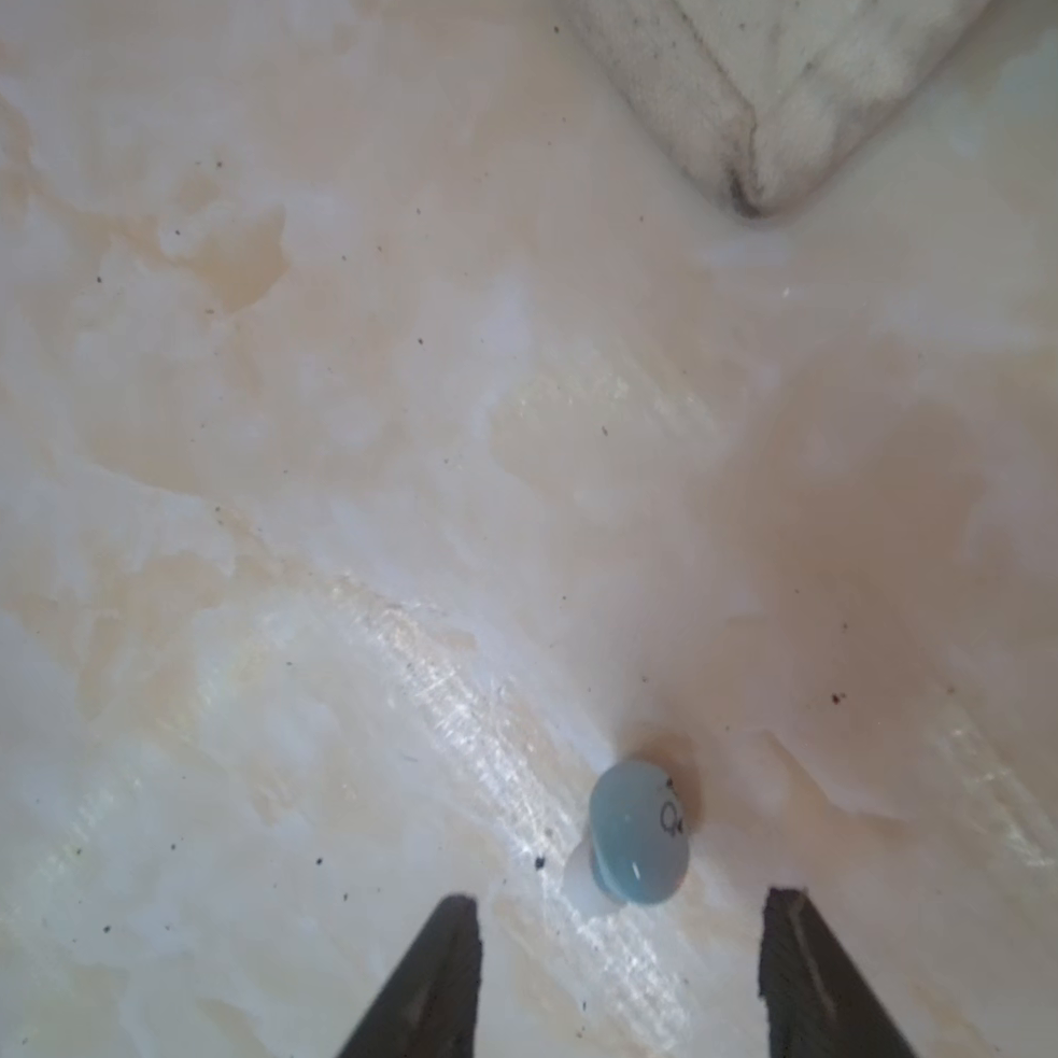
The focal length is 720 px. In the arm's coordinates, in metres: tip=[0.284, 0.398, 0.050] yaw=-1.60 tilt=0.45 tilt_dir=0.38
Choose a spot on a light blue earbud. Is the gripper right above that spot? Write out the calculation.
Light blue earbud: at (633, 812)
Going straight down, the gripper lands at: (641, 861)
Error right in the image ≈ -0.002 m
Error up in the image ≈ 0.007 m
Image right, in the arm's axes = (cos(yaw), sin(yaw)) = (cos(-1.60), sin(-1.60)) = (-0.029, -1.000)
Image up, in the arm's axes = (-sin(yaw), cos(yaw)) = (1.000, -0.029)
Move = error right · image right + error up · image up = -0.002 · (-0.029, -1.000) + 0.007 · (1.000, -0.029) = (0.007, 0.002) m
Target = tip + move = (0.284, 0.398) + (0.007, 0.002) = (0.291, 0.400) m
Length of the move = √(0.007² + 0.002²) = 0.007 m
Lined up (within 0.02 m)? 0.007 < 0.02, so yes
